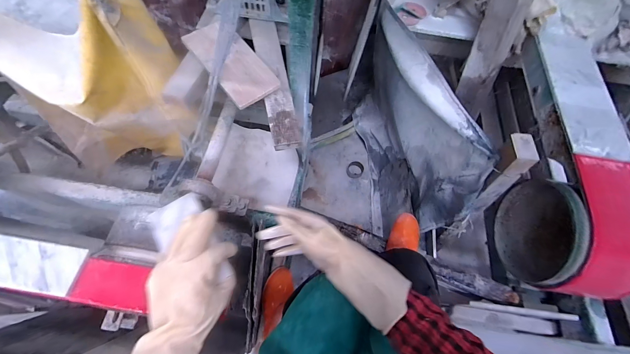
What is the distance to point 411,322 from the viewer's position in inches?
14.03

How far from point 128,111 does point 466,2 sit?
1115 millimetres

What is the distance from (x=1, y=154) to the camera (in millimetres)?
1132

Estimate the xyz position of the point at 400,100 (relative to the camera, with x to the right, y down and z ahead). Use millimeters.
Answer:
(330, -294, 1043)

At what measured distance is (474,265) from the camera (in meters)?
1.22

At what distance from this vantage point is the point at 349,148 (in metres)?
1.51

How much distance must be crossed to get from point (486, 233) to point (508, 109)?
54.1 cm

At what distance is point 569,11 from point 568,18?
2.1 centimetres

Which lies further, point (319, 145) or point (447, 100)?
point (319, 145)

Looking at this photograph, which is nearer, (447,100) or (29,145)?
(447,100)

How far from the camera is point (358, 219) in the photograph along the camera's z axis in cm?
133.1

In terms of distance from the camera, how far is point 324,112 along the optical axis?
173.3 cm

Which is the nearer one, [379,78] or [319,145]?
[379,78]

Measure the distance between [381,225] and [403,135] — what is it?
1.458ft

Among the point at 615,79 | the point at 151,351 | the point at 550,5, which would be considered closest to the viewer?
the point at 151,351

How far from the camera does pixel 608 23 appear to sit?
0.80 m

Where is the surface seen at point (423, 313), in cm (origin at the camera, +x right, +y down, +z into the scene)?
(14.6, 18.3, 36.5)

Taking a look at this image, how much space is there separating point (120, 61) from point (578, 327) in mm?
1354

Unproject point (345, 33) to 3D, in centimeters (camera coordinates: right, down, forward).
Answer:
(16.6, -77.7, 146.7)

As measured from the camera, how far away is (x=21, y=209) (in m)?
0.71

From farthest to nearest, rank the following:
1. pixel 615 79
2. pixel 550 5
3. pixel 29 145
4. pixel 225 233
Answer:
pixel 29 145 > pixel 615 79 > pixel 550 5 > pixel 225 233

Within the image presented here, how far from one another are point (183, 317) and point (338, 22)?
1.43 meters

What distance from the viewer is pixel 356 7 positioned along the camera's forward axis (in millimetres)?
1334
